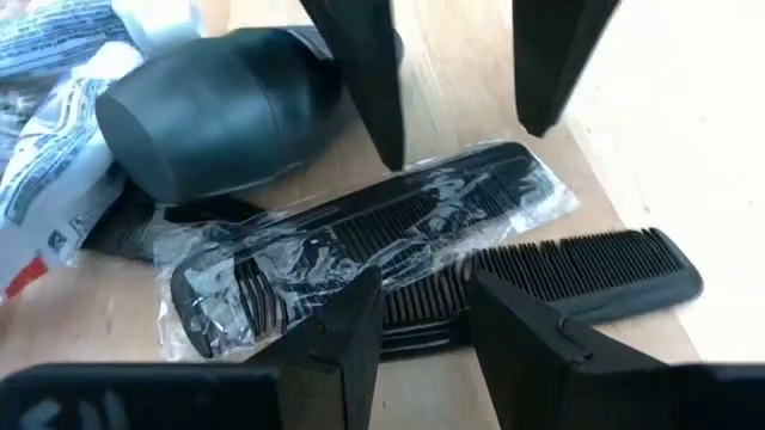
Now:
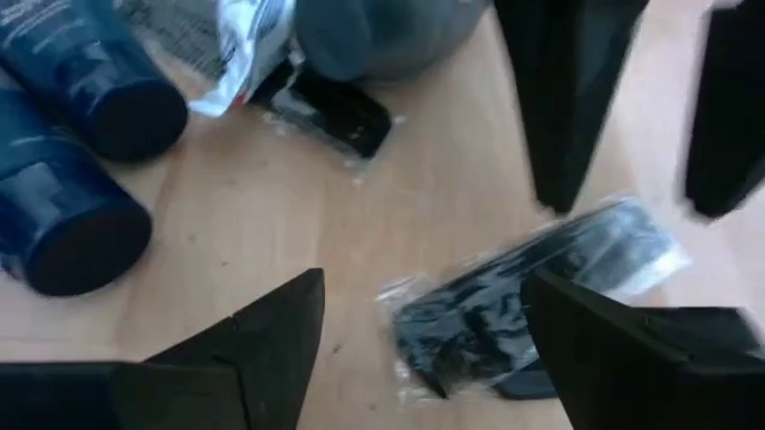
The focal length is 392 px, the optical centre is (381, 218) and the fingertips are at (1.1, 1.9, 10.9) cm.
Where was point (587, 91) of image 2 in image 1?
[367, 54]
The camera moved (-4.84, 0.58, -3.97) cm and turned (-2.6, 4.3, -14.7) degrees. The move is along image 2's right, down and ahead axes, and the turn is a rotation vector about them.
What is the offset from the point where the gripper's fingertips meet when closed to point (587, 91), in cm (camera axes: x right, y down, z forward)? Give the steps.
In image 1: (367, 54)
Lens distortion: small
Without the rotation = (367, 54) rotated by (2.6, -4.3, 14.7) degrees = (383, 31)
Disparity in x = 383 - 587 = -204 px
Pixels from centre = 383 - 381 = 2 px
Depth = (focal length × move right - pixels from centre × move ahead) / disparity = (392 × (-4.84) - 2 × (-3.97)) / (-204) = (-1897.28 - (-7.94)) / (-204) = -1889.34 / (-204) = 9.3 cm
Right of the camera = (x - centre x) × depth / focal length = (587 - 381) × 9.3 / 392 = 4.9 cm
Down from the camera = (y - centre y) × depth / focal length = (91 - 218) × 9.3 / 392 = -3.0 cm
From the fingertips = (right, down, depth) - fingertips = (4.9, -3.0, 9.3) - (1.1, 1.9, 10.9) = (3.8, -4.9, -1.6) cm
Between the fingers? no
